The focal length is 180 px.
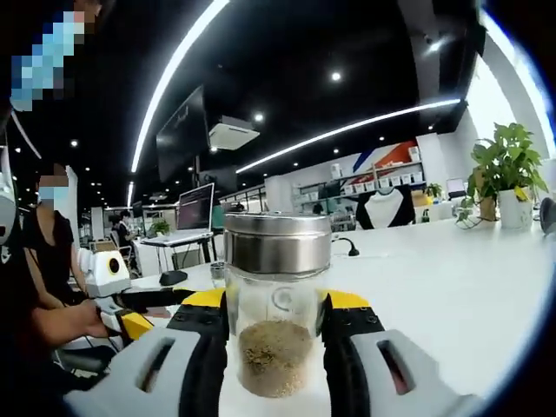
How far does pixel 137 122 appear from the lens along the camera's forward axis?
2451 mm

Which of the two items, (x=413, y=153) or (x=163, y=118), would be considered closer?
(x=163, y=118)

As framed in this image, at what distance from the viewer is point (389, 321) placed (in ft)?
0.57

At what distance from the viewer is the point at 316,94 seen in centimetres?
285.2

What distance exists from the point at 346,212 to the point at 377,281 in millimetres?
4925

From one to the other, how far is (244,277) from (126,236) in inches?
152.23

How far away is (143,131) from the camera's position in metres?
2.26

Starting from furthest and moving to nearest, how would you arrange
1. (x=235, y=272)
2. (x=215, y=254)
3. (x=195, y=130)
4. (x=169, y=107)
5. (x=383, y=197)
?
(x=169, y=107)
(x=215, y=254)
(x=383, y=197)
(x=195, y=130)
(x=235, y=272)

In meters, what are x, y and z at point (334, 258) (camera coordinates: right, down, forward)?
(0.190, 0.166, 0.566)

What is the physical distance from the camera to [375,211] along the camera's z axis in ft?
3.75

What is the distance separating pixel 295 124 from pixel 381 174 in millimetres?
2737

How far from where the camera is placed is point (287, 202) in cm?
638.1

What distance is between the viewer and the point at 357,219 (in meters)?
1.26

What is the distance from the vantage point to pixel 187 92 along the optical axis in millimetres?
2286

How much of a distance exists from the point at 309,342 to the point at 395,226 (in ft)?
3.77

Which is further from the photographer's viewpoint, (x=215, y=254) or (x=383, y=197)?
(x=215, y=254)

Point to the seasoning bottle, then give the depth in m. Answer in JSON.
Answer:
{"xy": [277, 300], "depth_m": 0.074}

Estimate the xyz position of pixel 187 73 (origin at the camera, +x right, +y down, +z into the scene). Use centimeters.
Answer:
(-128.0, -194.2, 188.2)
